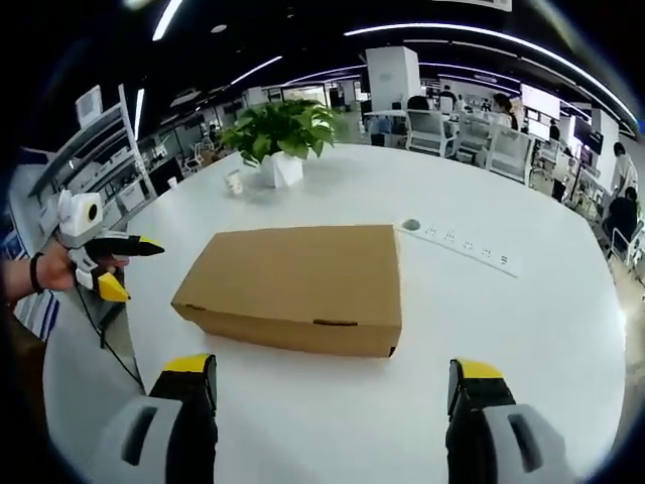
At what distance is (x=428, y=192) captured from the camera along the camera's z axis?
535 mm

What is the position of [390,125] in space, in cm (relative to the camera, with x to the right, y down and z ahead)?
(116.9, -267.8, 347.8)

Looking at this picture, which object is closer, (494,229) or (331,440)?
(331,440)

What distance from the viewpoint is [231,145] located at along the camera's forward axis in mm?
539

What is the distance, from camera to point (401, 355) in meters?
0.238

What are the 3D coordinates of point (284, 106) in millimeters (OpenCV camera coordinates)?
(-133, -439, 477)

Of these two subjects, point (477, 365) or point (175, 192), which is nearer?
point (477, 365)

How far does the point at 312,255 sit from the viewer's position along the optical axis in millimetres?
257

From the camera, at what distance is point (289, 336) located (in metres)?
0.222

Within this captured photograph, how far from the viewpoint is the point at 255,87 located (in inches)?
181.47

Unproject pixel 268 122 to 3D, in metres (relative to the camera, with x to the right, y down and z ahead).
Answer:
(-0.178, -0.391, 0.489)

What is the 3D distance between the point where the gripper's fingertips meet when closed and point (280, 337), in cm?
12.8

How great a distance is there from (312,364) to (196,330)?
21.5 cm

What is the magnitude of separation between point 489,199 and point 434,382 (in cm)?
55.6

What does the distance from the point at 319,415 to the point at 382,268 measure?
18.4 cm

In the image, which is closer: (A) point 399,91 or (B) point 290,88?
(A) point 399,91

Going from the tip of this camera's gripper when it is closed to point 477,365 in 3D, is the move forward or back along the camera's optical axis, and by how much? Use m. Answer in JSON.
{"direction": "back", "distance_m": 0.053}

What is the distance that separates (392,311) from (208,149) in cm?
586.8

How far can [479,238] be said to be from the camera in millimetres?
371

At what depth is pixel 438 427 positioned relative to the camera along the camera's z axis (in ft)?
0.524

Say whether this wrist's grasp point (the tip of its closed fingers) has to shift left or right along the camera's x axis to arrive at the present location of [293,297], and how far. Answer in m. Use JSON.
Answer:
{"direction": "left", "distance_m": 0.050}

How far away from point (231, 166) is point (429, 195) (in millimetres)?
1122

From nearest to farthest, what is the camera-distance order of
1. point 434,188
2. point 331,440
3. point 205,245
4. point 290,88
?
point 331,440
point 205,245
point 434,188
point 290,88

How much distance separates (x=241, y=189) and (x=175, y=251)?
33.8 cm

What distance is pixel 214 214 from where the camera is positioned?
613 mm

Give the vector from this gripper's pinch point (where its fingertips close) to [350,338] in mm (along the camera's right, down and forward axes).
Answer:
(7, 23, 75)

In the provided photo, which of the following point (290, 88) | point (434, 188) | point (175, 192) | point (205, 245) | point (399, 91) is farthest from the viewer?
point (290, 88)
